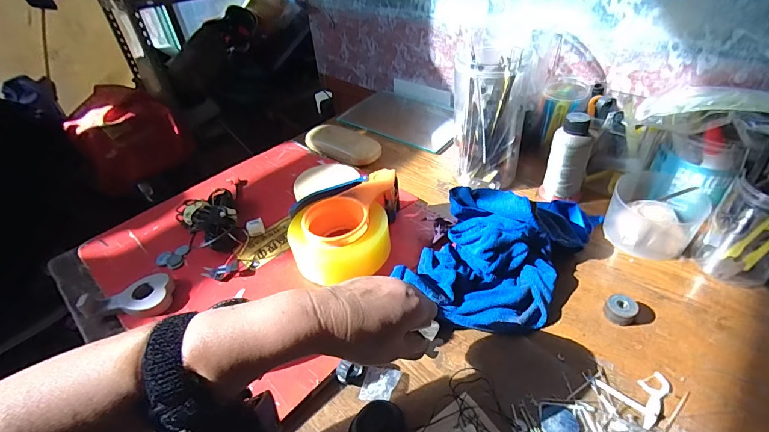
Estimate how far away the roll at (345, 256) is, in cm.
46.4
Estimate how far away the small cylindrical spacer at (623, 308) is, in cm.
40.2
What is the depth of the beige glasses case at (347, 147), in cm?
68.1
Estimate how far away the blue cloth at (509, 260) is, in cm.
44.9
